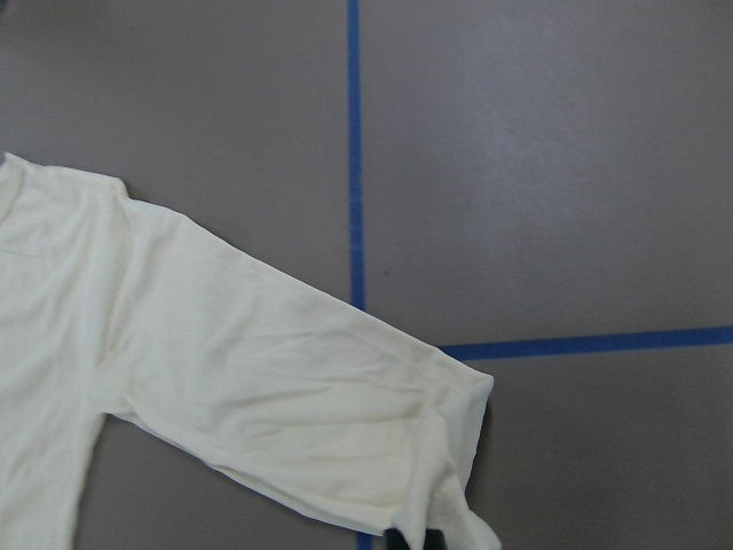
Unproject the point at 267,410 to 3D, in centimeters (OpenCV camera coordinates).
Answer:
(-6.7, 9.1, 35.2)

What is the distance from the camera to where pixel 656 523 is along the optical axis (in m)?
0.280

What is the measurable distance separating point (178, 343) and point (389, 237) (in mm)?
171

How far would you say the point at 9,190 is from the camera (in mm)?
471

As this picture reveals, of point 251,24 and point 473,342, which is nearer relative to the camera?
point 473,342

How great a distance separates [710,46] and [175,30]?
0.428 m

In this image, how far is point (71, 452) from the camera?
379 mm

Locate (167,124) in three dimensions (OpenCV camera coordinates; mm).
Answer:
(-170, -126, 449)

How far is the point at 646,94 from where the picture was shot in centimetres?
35.1

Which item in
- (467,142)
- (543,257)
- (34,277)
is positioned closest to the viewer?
(543,257)

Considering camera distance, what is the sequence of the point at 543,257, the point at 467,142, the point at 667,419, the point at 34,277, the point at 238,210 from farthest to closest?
the point at 34,277 → the point at 238,210 → the point at 467,142 → the point at 543,257 → the point at 667,419

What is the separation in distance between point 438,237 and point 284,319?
0.120 metres

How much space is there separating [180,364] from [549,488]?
255 mm

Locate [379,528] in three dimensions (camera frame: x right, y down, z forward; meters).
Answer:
(0.007, 0.150, 0.310)

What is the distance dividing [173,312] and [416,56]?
266 millimetres

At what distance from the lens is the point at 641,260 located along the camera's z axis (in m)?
0.321

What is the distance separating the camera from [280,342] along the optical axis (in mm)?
363

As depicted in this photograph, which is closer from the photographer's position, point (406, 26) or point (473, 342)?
point (473, 342)

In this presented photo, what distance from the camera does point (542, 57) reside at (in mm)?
378

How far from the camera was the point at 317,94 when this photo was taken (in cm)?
41.8

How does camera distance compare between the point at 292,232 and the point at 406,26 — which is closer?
the point at 292,232

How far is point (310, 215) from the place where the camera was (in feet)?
1.271

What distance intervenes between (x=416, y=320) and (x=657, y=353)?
14.2 centimetres
